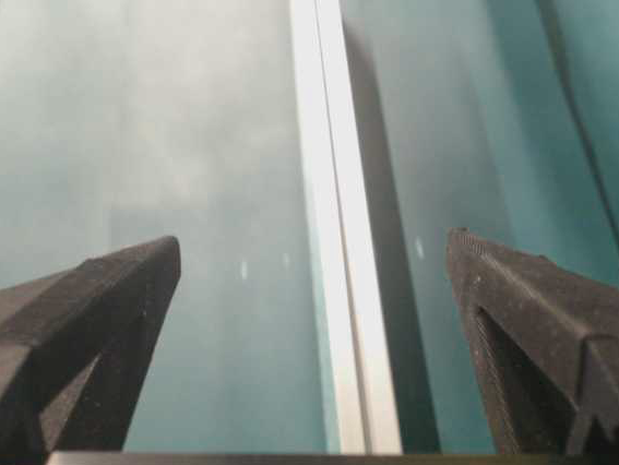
Estimate the camera's range to the spot at (328, 182). Roughly is fine. Tell me briefly.
Approximately 458 millimeters.
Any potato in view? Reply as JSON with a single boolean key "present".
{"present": false}
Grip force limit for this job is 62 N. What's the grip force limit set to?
62 N
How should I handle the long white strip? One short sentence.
Grip it gently across its narrow width so it doesn't bend or get scratched.
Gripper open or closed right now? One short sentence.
The gripper is open, with a wide gap between its fingers.
